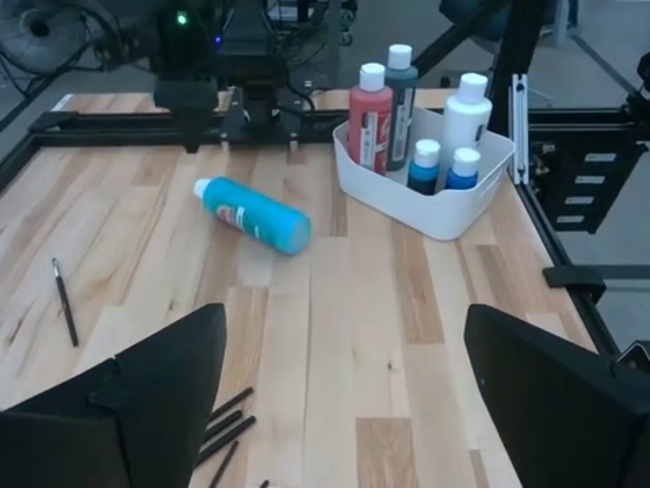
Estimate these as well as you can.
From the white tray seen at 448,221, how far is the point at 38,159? ~62.5 centimeters
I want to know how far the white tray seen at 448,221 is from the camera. ~50.6 centimeters
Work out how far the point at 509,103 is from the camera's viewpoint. ~62.5 centimeters
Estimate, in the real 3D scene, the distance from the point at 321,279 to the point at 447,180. ~18.1 centimeters
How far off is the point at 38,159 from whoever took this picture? ~67.6 centimeters
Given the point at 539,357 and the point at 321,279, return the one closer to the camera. the point at 539,357
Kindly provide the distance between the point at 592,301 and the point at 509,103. ~30.2 centimeters
